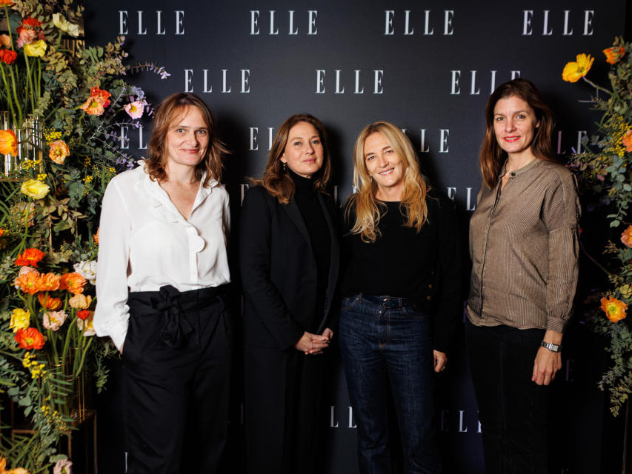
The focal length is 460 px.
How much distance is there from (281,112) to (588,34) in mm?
1500

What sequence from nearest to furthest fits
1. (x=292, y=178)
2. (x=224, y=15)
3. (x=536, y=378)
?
(x=536, y=378) → (x=292, y=178) → (x=224, y=15)

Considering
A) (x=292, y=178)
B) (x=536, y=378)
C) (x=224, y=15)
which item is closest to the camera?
(x=536, y=378)

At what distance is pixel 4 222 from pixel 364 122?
5.29 ft

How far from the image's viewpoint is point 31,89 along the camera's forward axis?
1.92 meters

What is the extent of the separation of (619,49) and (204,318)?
1.98 meters

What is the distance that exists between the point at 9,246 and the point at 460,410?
7.10ft

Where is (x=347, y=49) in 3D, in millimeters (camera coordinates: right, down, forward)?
(151, -908, 2197)

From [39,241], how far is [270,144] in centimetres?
110

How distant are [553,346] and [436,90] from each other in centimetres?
129

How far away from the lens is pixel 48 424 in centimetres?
179

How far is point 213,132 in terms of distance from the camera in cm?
180

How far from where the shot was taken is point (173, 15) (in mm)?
2233

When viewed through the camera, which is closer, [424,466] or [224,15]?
[424,466]

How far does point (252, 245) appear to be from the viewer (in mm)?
1770

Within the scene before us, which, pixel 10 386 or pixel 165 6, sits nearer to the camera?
pixel 10 386

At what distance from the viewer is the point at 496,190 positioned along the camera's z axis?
1748 mm

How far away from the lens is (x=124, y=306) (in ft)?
5.43

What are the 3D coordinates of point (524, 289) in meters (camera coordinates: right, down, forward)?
(0.74, 0.19, 1.60)

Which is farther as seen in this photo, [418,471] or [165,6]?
[165,6]

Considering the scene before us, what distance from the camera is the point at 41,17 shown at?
6.41ft

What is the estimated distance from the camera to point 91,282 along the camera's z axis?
195 cm

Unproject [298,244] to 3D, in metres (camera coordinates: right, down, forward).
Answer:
(-0.07, 0.03, 1.79)
